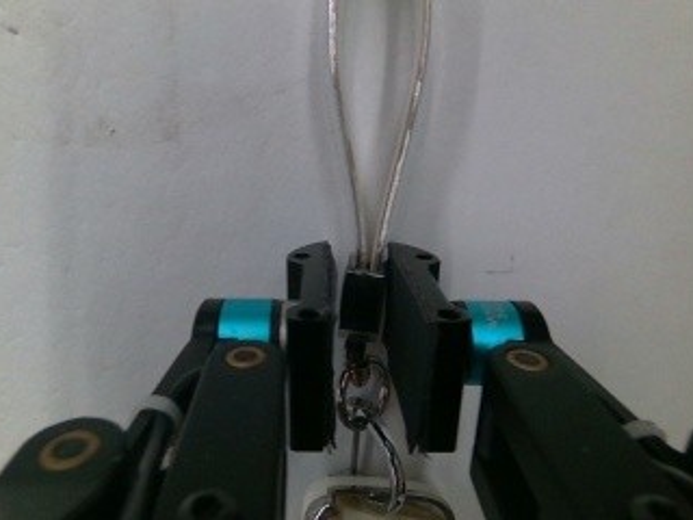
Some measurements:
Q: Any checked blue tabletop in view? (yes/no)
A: no
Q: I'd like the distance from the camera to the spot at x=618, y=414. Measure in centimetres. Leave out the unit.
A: 6.6
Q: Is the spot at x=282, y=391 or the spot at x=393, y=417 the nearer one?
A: spot at x=282, y=391
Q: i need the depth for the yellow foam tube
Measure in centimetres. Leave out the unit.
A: not in frame
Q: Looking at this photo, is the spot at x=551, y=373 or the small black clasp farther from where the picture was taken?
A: small black clasp
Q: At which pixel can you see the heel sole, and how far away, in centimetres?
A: not in frame
